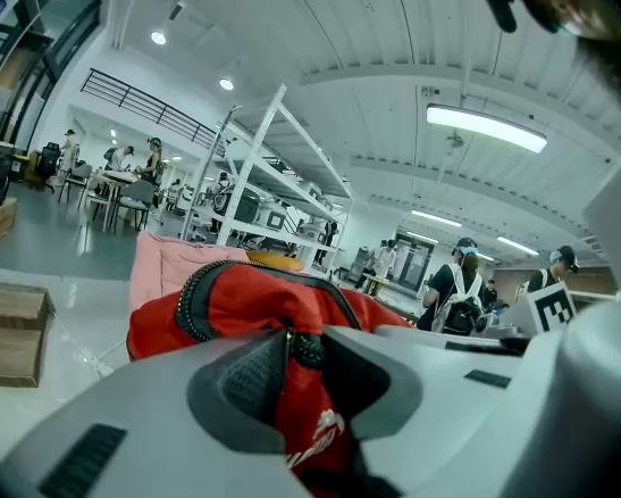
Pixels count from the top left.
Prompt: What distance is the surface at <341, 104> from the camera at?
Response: roughly 1.769 m

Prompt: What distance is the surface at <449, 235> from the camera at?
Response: roughly 4.121 m

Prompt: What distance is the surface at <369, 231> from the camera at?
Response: roughly 4.398 m

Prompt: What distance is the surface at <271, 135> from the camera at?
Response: roughly 1.347 m

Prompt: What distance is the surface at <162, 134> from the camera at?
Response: roughly 3.631 m

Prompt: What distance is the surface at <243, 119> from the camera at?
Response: roughly 1.146 m

